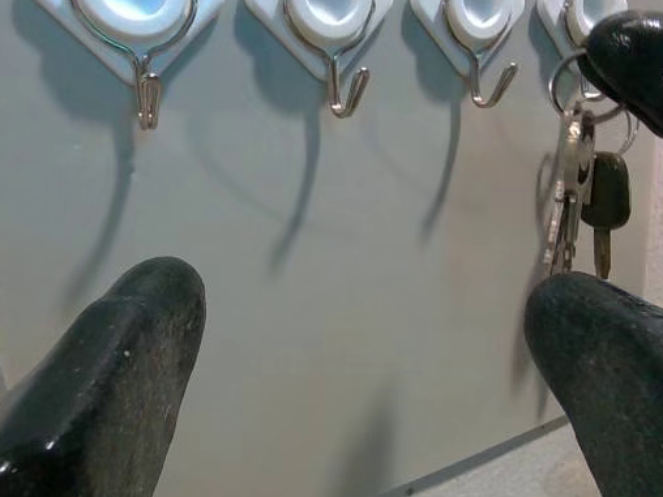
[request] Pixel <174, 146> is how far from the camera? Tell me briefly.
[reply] Measured from the camera, pixel <174, 146> is 0.162 meters away.
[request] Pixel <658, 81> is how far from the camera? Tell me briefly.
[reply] Measured from the camera, pixel <658, 81> is 0.132 meters away.
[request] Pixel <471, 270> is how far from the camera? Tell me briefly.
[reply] Measured from the camera, pixel <471, 270> is 0.226 meters away.
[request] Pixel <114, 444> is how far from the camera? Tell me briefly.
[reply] Measured from the camera, pixel <114, 444> is 0.065 meters away.
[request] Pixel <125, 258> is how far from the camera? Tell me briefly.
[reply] Measured from the camera, pixel <125, 258> is 0.162 meters away.
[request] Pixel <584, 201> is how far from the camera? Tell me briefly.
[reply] Measured from the camera, pixel <584, 201> is 0.229 meters away.
